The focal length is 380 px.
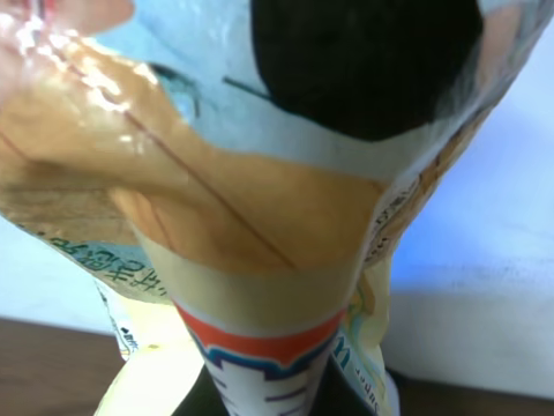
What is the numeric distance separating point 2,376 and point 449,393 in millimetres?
455

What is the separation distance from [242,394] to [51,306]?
1.407 feet

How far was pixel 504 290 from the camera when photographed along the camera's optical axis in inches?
9.08

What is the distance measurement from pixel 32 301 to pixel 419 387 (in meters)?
0.406

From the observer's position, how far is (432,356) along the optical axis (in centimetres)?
29.7

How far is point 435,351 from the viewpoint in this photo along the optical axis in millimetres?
292

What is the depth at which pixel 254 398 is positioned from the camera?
61 millimetres

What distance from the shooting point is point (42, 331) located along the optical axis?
0.439 m

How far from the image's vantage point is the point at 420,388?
32.4 centimetres

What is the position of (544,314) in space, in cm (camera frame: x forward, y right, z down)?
(23.6, 16.3, 6.5)

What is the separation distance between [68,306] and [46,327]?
0.085m

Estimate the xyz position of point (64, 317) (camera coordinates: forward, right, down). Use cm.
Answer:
(41.9, -24.6, 12.6)

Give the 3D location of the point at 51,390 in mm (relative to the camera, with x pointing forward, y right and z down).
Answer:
(375, -235, 189)

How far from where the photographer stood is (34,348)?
421mm

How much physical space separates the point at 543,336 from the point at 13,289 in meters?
0.486

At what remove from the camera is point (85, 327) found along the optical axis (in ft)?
1.377

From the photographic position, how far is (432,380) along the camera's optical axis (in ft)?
1.059
